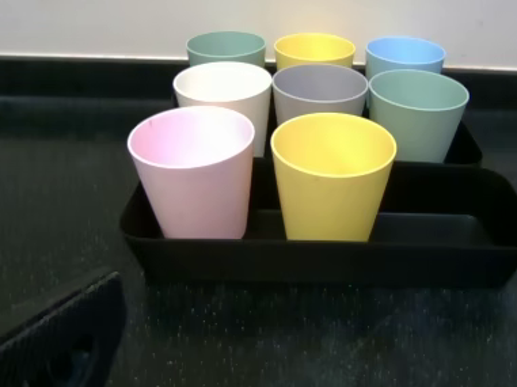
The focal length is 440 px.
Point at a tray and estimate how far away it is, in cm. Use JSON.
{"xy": [334, 258], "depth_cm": 26.5}
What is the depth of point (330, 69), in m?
0.372
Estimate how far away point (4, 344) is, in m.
0.066
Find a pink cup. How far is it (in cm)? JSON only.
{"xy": [192, 174], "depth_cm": 24.5}
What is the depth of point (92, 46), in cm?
46.1
